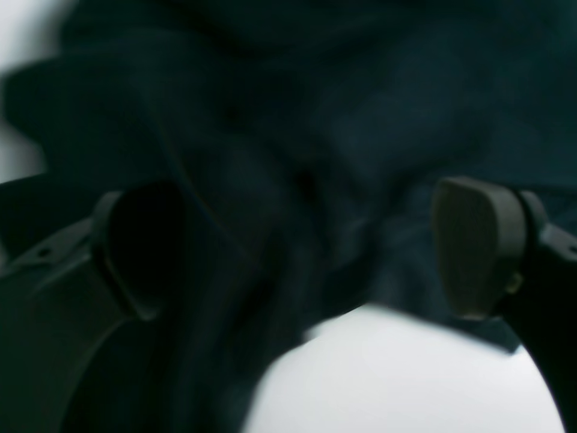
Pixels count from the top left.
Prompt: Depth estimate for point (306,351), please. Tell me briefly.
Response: I'd say 21.6 centimetres.

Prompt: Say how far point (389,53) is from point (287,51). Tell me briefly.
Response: It's about 6.0 centimetres.

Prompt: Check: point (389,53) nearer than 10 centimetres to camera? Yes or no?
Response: No.

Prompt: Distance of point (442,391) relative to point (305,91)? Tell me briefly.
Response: ~21.5 centimetres

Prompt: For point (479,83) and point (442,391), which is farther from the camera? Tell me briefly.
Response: Point (442,391) sits farther back.

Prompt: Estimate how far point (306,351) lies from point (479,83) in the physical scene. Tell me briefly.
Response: Close to 19.6 centimetres.

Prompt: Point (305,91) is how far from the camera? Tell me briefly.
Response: Looks like 19.4 centimetres.

